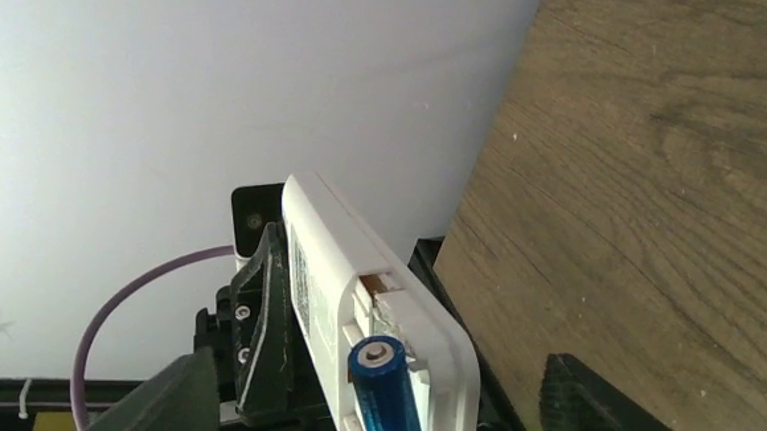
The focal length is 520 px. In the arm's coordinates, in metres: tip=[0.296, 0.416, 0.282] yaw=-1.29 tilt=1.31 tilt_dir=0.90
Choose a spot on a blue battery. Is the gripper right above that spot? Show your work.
Blue battery: pixel (377, 357)
Spot straight below the gripper: right of the image
Error right in the image ≈ 0.003 m
Error up in the image ≈ 0.004 m
Image right, in the arm's axes = (cos(yaw), sin(yaw)) = (cos(-1.29), sin(-1.29)) = (0.277, -0.961)
Image up, in the arm's axes = (-sin(yaw), cos(yaw)) = (0.961, 0.277)
Move = error right * image right + error up * image up = 0.003 * (0.277, -0.961) + 0.004 * (0.961, 0.277) = (0.005, -0.002) m
Goal = tip + move = (0.296, 0.416) + (0.005, -0.002) = (0.301, 0.414) m
Length of the move = sqrt(0.005^2 + (-0.002)^2) = 0.005 m
Lined up (within 0.02 m)? 0.005 < 0.02, so yes
